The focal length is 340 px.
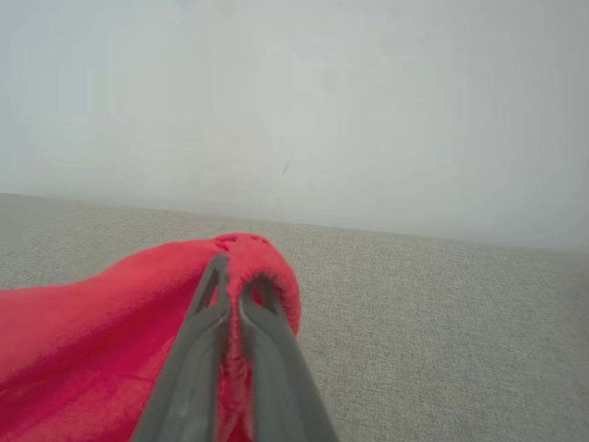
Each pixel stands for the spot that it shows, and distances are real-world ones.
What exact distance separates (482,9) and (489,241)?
28.2 cm

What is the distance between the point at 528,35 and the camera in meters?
0.385

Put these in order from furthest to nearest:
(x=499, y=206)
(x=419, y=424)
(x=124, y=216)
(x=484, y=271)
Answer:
(x=499, y=206)
(x=124, y=216)
(x=484, y=271)
(x=419, y=424)

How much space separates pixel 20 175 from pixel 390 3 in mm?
665

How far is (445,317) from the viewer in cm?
25.0

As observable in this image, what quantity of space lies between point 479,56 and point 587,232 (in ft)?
0.890

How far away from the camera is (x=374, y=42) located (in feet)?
1.336

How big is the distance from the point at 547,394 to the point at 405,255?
0.147 m

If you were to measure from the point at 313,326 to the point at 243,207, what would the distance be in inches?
12.95

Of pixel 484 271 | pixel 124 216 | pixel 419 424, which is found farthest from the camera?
pixel 124 216

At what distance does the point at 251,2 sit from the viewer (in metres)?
0.403

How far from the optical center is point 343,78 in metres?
0.429

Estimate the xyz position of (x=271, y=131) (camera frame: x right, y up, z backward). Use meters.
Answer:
(-0.033, 0.121, -0.472)

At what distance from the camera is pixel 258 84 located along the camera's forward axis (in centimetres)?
44.5

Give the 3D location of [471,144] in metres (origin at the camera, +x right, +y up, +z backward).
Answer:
(0.211, 0.091, -0.442)

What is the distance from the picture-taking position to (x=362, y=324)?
0.240 meters

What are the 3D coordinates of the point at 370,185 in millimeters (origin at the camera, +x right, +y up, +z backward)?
(102, 47, -488)

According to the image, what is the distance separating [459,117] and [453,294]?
248 mm

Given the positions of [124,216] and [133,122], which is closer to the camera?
[124,216]

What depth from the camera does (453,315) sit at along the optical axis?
251 millimetres

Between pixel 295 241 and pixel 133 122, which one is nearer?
pixel 295 241

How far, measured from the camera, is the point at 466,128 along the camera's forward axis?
0.436 meters

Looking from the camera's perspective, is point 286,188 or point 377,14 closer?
point 377,14
